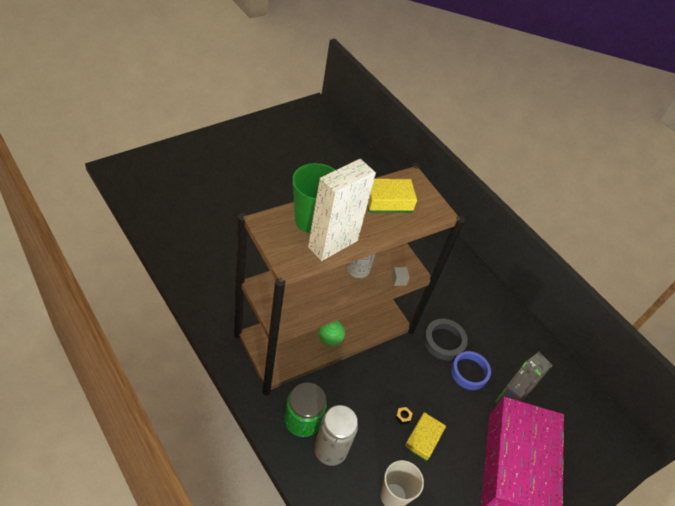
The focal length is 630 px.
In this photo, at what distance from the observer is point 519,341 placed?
1.59 m

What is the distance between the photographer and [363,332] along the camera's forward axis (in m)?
1.52

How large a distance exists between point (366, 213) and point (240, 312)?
1.280 ft

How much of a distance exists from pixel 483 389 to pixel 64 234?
1.77 metres

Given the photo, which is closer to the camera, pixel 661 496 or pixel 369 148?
pixel 369 148

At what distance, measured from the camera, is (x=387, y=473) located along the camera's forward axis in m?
1.25

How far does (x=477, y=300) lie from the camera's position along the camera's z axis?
165.9 cm

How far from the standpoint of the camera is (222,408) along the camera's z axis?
2.12m

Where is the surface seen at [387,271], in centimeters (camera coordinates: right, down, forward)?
(11.2, 4.2, 139.3)

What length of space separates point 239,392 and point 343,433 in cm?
29.8

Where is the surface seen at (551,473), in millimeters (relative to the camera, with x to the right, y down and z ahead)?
(438, 451, 1283)

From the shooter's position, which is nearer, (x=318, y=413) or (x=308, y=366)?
(x=318, y=413)

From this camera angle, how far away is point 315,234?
3.606ft

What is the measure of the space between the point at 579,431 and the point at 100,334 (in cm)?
109.1

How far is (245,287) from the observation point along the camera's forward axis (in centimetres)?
131.1

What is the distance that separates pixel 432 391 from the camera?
147.0 centimetres
